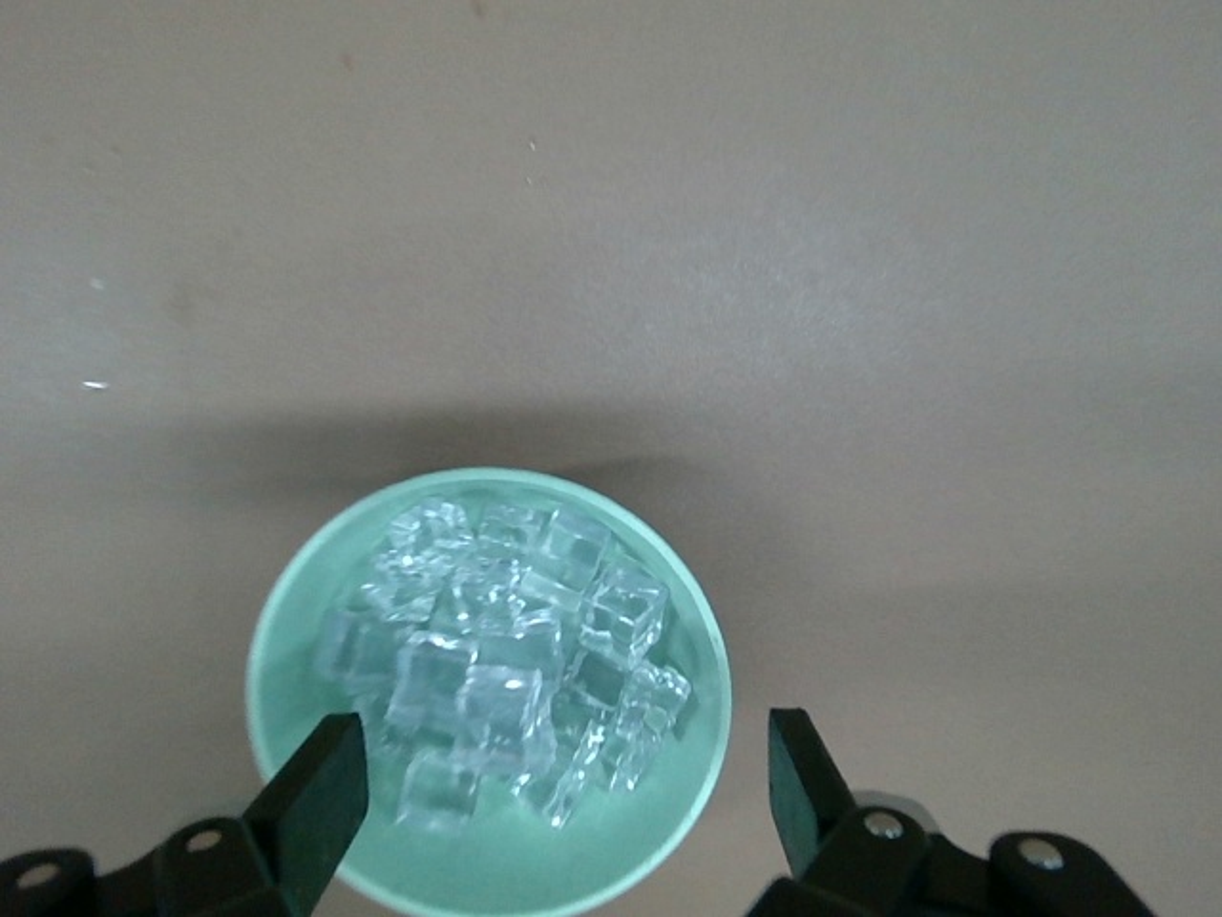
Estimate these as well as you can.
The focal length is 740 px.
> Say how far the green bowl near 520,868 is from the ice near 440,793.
approximately 3.4 cm
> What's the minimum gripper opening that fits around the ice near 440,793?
approximately 2.4 cm
